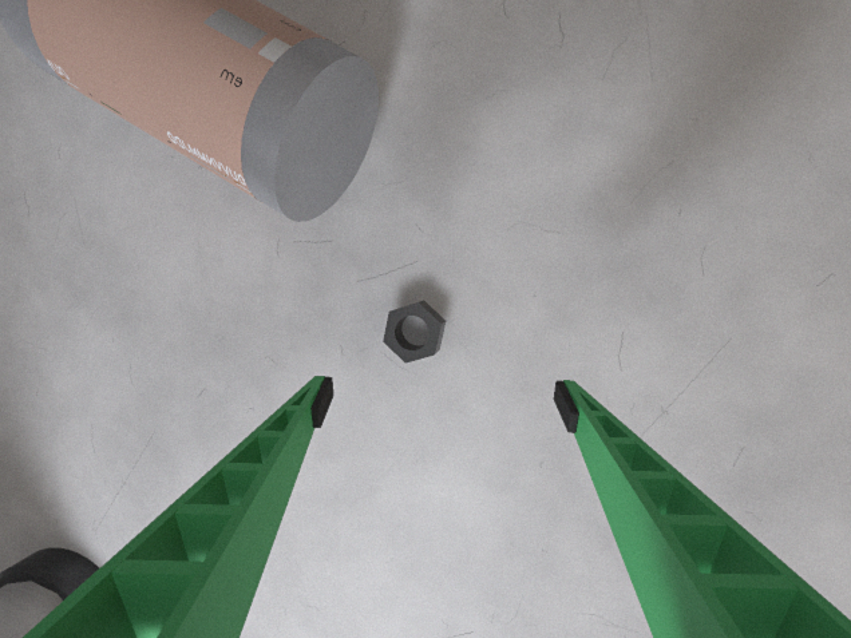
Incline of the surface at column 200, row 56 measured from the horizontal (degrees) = 5
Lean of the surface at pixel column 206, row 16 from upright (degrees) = 62
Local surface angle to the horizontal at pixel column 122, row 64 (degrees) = 21
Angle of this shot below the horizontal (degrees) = 77
